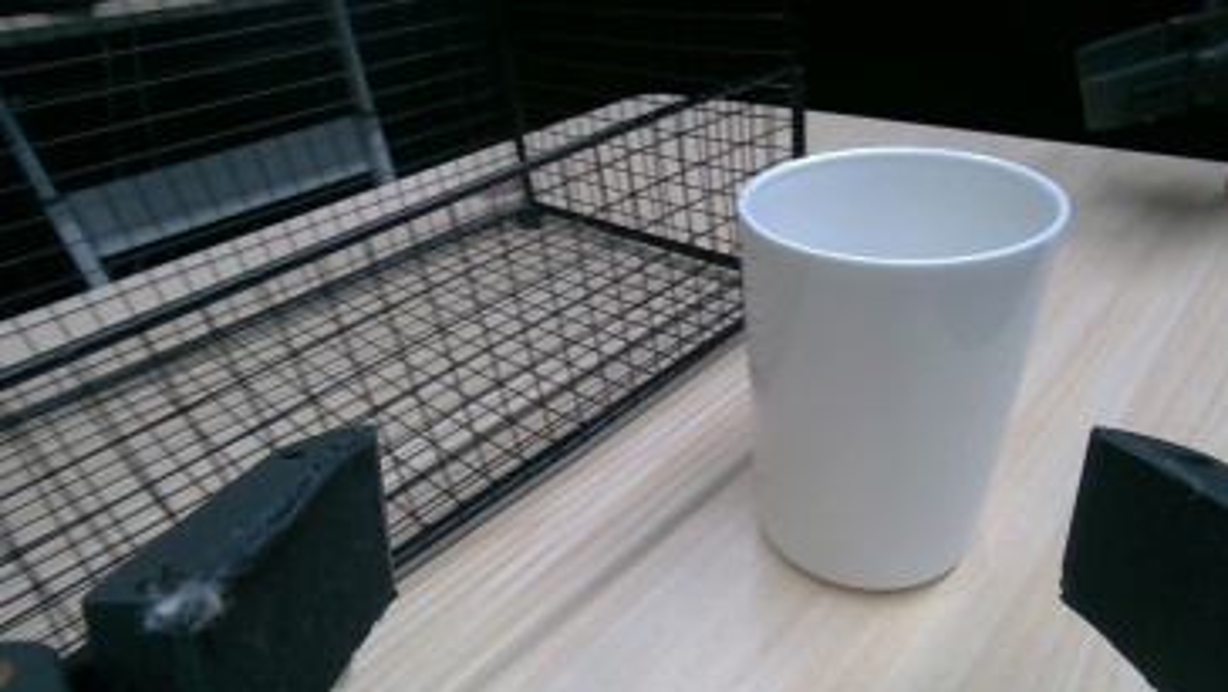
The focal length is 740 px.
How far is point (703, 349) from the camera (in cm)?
30.0
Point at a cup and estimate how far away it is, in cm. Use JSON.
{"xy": [892, 359], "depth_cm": 15.4}
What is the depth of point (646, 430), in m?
0.271
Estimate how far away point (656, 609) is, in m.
0.203
